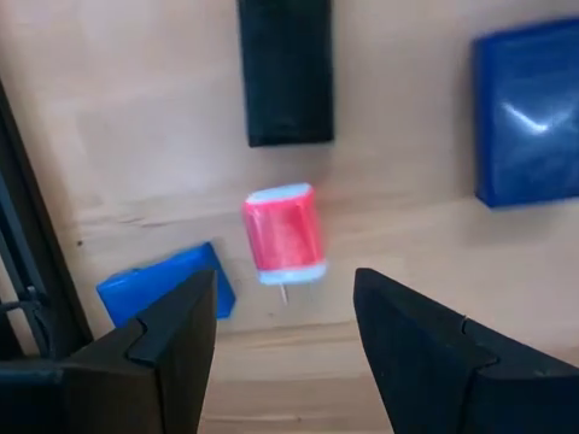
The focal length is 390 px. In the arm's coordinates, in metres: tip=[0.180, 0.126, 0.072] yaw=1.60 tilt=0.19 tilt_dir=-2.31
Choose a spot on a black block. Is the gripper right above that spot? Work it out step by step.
Black block: pixel (286, 72)
Spot straight below the gripper: (288, 245)
Error right in the picture ~ -0.002 m
Error up in the picture ~ 0.064 m
Picture right, in the arm's axes = (cos(yaw), sin(yaw)) = (cos(1.60), sin(1.60)) = (-0.029, 1.000)
Picture up, in the arm's axes = (-sin(yaw), cos(yaw)) = (-1.000, -0.029)
Move = error right * picture right + error up * picture up = -0.002 * (-0.029, 1.000) + 0.064 * (-1.000, -0.029) = (-0.064, -0.004) m
Goal = tip + move = (0.180, 0.126) + (-0.064, -0.004) = (0.116, 0.122) m
Distance to move = sqrt((-0.064)**2 + (-0.004)**2) = 0.064 m
Lined up (within 0.02 m)? 0.064 >= 0.02, so no
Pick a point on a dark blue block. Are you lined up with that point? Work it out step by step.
Dark blue block: pixel (537, 109)
Spot straight below the gripper: (288, 245)
Error right in the picture ~ 0.083 m
Error up in the picture ~ 0.050 m
Picture right, in the arm's axes = (cos(yaw), sin(yaw)) = (cos(1.60), sin(1.60)) = (-0.029, 1.000)
Picture up, in the arm's axes = (-sin(yaw), cos(yaw)) = (-1.000, -0.029)
Move = error right * picture right + error up * picture up = 0.083 * (-0.029, 1.000) + 0.050 * (-1.000, -0.029) = (-0.052, 0.082) m
Goal = tip + move = (0.180, 0.126) + (-0.052, 0.082) = (0.128, 0.208) m
Distance to move = sqrt((-0.052)**2 + 0.082**2) = 0.097 m
Lined up (within 0.02 m)? 0.097 >= 0.02, so no
